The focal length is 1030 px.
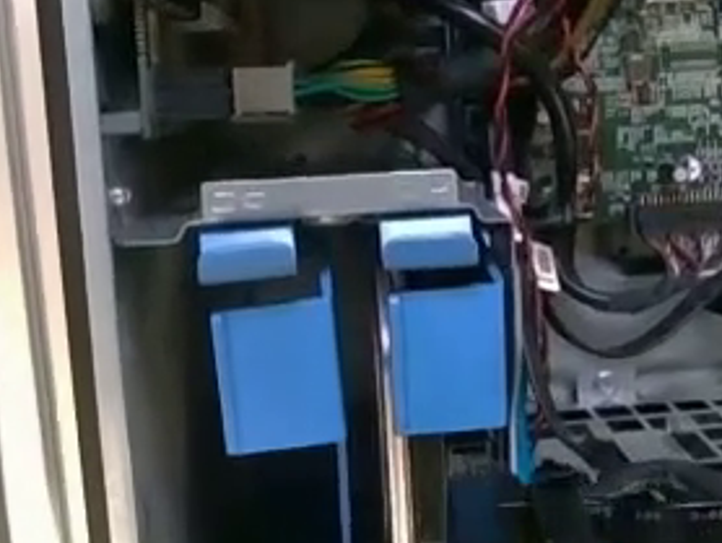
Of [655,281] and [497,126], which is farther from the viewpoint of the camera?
[655,281]

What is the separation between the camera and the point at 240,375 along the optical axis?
0.18 metres

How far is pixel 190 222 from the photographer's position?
0.18 m

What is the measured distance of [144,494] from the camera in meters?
0.19

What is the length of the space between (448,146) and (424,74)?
0.063 feet

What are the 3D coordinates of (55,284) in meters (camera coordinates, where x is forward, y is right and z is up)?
(0.335, -0.097, -0.004)

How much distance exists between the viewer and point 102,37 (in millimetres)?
172

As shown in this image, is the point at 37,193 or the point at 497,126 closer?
the point at 497,126

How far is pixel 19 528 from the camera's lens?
348 mm

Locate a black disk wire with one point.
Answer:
(718, 500)

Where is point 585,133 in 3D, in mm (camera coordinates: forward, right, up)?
(314, 70, 43)

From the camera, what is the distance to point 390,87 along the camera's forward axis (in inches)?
9.87

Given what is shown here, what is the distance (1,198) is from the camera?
0.33 metres

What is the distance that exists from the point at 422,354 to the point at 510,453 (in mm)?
30

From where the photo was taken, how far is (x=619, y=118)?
1.032 ft

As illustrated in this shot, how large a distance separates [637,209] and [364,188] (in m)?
0.16

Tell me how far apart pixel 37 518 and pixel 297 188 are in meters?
0.22
